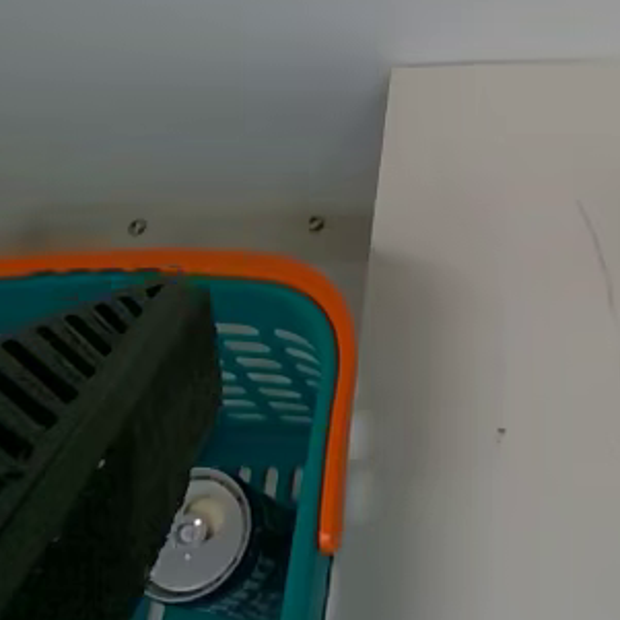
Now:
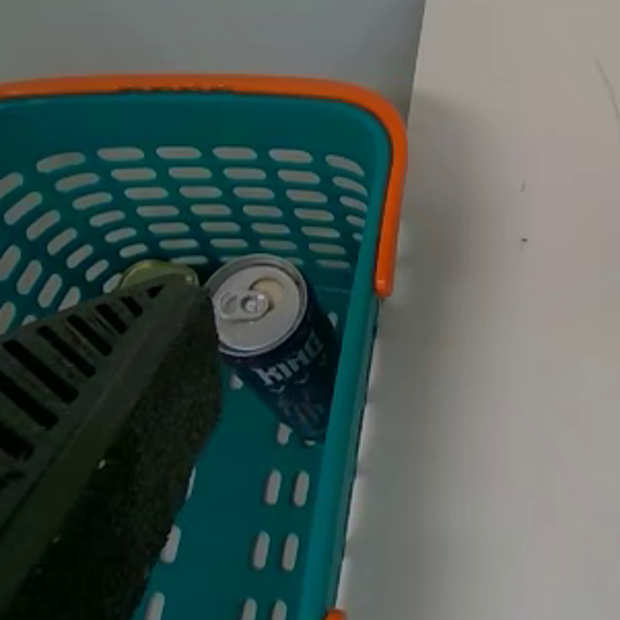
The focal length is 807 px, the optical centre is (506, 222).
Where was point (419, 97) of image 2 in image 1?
[377, 253]
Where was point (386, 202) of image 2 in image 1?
[329, 430]
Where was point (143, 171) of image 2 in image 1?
hidden
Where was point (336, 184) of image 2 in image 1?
[289, 353]
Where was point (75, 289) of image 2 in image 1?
hidden
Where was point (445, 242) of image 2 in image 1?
[411, 435]
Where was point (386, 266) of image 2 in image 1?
[331, 515]
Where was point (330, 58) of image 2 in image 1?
[290, 174]
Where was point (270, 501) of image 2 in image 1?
out of view
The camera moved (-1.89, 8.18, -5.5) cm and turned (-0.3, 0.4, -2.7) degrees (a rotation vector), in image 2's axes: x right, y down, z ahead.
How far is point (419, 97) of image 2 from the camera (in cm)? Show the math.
Match in image 1: (377, 253)
Lens distortion: small
Without the rotation = (377, 253) rotated by (0.3, -0.4, 2.7) degrees = (370, 243)
Disparity in y = 243 - 97 = 146 px
Pixels from centre = 243 - 222 = 21 px
Depth = (focal length * move down - pixels from centre * move ahead) / disparity = (807 * 8.18 - 21 * (-5.5)) / 146 = (6601.26 - (-115.5)) / 146 = 6716.76 / 146 = 46.0 cm
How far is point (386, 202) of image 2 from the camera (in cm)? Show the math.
Match in image 1: (329, 430)
Lens distortion: small
Without the rotation = (329, 430) rotated by (0.3, -0.4, 2.7) degrees = (314, 417)
Disparity in y = 417 - 202 = 215 px
Pixels from centre = 417 - 222 = 195 px
Depth = (focal length * move down - pixels from centre * move ahead) / disparity = (807 * 8.18 - 195 * (-5.5)) / 215 = (6601.26 - (-1072.5)) / 215 = 7673.76 / 215 = 35.7 cm
